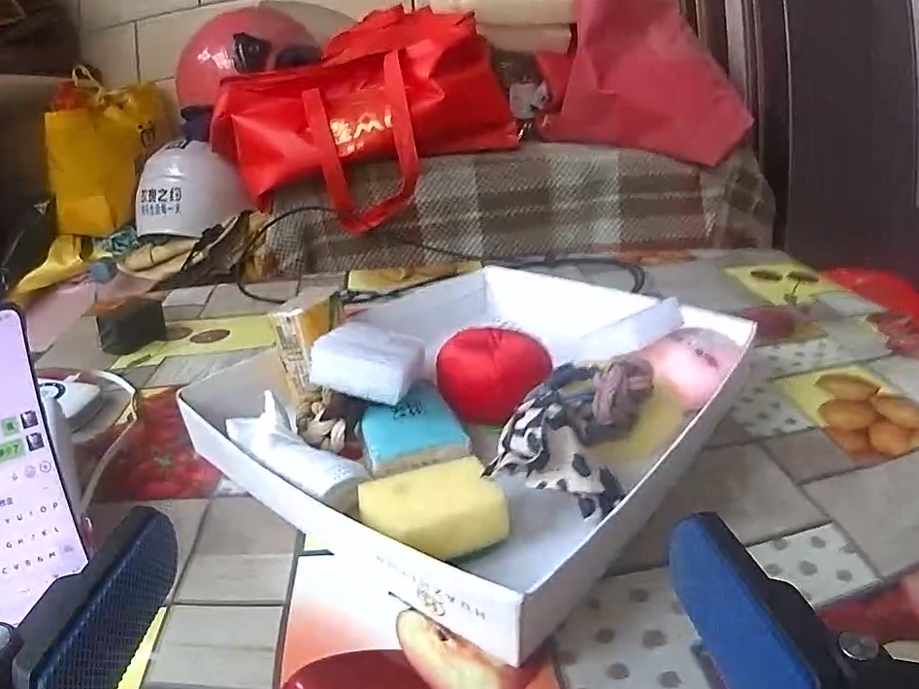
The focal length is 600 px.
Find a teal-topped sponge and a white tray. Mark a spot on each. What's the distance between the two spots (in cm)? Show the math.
Teal-topped sponge: at (413, 439), depth ≈ 29.1 cm
White tray: at (431, 579), depth ≈ 19.8 cm
Difference in the image plane ≈ 3.8 cm
Depth difference = 29.1 - 19.8 = 9.3 cm
Distance = √(difference in the image plane² + depth difference²) = √(3.8² + 9.3²) = 10.0 cm
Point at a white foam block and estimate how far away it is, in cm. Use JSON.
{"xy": [368, 366], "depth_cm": 29.6}
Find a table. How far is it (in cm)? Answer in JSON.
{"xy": [916, 497], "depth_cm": 23.5}
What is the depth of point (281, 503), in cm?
26.7
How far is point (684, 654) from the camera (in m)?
0.188
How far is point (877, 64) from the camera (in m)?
0.641
